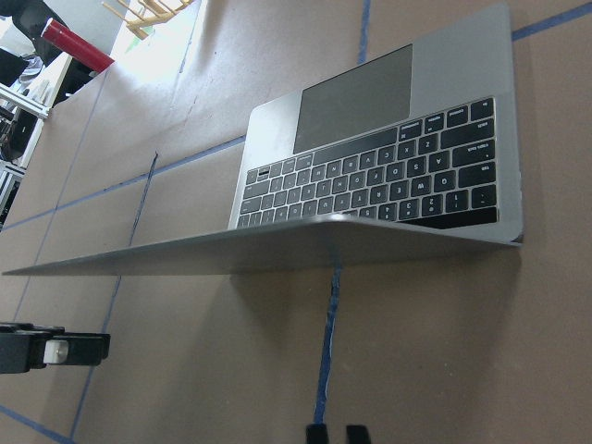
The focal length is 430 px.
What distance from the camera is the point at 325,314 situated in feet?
1.197

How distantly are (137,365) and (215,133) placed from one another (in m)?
0.324

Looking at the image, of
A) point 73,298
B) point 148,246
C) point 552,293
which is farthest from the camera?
point 73,298

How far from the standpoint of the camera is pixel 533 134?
11.96 inches

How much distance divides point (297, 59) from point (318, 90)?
3.50 inches

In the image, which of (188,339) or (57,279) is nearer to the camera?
(188,339)

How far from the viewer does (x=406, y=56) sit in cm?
40.8

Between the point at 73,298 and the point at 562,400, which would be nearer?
the point at 562,400

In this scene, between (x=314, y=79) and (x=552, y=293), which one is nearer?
(x=552, y=293)

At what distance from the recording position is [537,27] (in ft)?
1.093

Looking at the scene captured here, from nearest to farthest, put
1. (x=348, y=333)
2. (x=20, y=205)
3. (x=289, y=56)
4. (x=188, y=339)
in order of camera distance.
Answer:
(x=348, y=333) < (x=188, y=339) < (x=289, y=56) < (x=20, y=205)

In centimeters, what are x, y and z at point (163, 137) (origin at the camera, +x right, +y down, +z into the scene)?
(-22.6, -14.0, 72.2)

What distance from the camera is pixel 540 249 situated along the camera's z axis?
0.273 m

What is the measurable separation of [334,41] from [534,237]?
0.335 metres

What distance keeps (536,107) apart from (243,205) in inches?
11.83

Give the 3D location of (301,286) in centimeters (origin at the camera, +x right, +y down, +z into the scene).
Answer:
(0.4, 6.1, 39.5)

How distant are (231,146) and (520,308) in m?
0.406

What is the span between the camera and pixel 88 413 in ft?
1.817

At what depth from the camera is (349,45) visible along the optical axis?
0.482 metres

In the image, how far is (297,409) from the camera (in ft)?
1.142

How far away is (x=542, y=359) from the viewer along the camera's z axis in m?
0.250

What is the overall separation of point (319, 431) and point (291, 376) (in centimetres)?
21.1

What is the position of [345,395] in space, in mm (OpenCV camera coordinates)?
(37, 133, 325)
